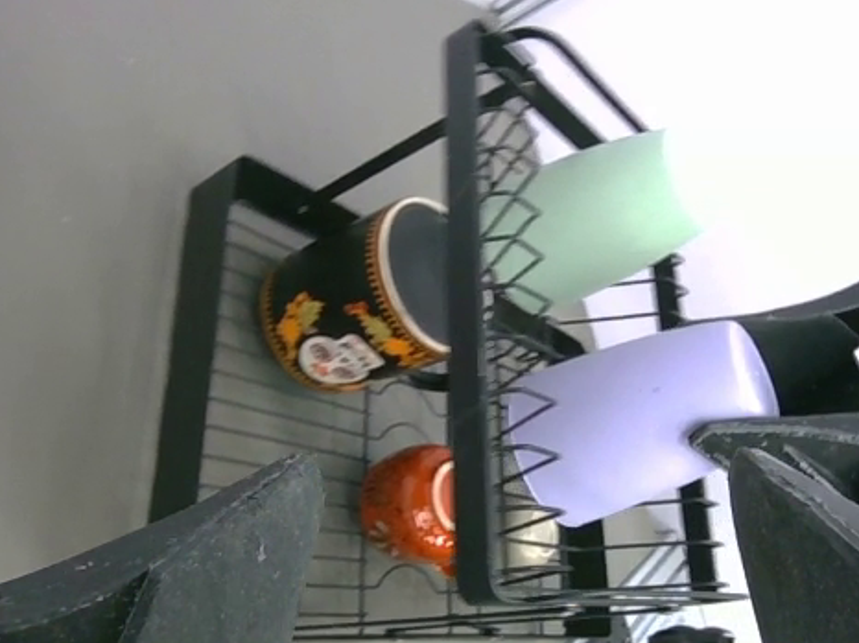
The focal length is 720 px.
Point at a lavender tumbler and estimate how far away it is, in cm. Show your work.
Position in the image: (629, 400)
Endpoints: (616, 345), (670, 490)
Span in pixels = sqrt((670 - 616)**2 + (490 - 345)**2) = 155 px
Actual span ~ 6.9 cm
Depth = focal length * actual span / span in pixels = 720 * 6.9 / 155 = 32.1 cm
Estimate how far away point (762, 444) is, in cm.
28.7
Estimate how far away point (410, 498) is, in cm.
47.2
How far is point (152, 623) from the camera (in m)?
0.08
